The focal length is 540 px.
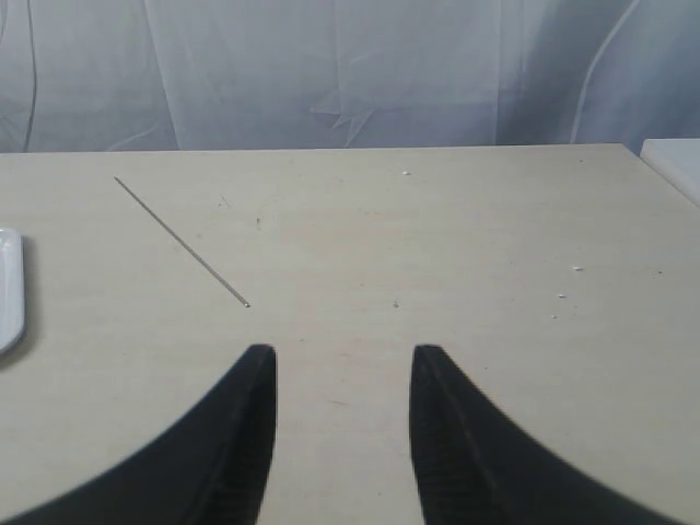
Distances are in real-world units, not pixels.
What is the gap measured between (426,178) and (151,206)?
0.296 m

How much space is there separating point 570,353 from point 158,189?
0.435 meters

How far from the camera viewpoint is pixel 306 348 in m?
0.382

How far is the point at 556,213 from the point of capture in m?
0.541

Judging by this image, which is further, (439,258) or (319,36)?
(319,36)

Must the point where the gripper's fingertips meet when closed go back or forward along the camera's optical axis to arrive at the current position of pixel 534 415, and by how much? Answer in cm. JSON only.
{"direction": "forward", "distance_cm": 21.4}

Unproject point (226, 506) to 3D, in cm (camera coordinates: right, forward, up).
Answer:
(-1.6, 7.3, -3.6)

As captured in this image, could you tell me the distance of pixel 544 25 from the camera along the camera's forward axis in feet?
2.267

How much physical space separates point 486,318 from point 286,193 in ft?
0.873

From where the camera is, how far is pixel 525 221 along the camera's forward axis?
52.9 centimetres

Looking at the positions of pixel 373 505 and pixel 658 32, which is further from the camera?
pixel 658 32

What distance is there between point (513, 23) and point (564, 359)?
18.86 inches

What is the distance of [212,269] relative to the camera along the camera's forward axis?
461 millimetres

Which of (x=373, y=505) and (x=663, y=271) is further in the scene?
(x=663, y=271)

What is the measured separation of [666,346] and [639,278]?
0.266ft

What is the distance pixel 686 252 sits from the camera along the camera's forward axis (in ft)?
1.585

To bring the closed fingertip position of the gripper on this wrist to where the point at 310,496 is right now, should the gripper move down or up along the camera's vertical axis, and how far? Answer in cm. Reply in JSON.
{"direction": "down", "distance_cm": 10.5}

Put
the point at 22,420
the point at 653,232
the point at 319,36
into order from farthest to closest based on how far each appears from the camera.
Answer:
the point at 319,36, the point at 653,232, the point at 22,420

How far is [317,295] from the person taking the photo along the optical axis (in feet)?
1.417

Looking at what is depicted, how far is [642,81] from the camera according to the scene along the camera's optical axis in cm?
72.8

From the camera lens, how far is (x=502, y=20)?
685mm

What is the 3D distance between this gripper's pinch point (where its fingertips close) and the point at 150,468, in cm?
5.6

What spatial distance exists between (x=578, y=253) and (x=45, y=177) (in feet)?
1.842

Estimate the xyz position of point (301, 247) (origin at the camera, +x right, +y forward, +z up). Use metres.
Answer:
(-0.042, 0.489, -0.007)

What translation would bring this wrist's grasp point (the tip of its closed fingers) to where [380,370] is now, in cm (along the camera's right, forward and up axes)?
(2.2, 24.5, -5.6)

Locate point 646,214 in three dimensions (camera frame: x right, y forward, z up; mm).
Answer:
(296, 538, 25)

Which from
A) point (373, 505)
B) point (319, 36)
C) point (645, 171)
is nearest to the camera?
point (373, 505)
